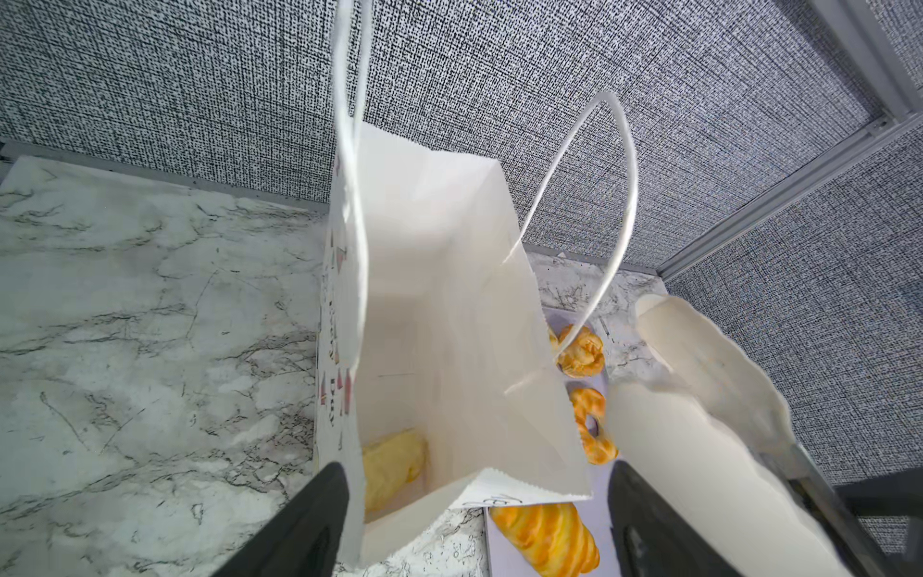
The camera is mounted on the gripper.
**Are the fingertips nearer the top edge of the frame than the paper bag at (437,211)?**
no

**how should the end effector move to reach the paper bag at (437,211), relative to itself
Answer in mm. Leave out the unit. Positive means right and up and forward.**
-29, +24, +218

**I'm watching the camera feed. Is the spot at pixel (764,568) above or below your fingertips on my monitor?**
below

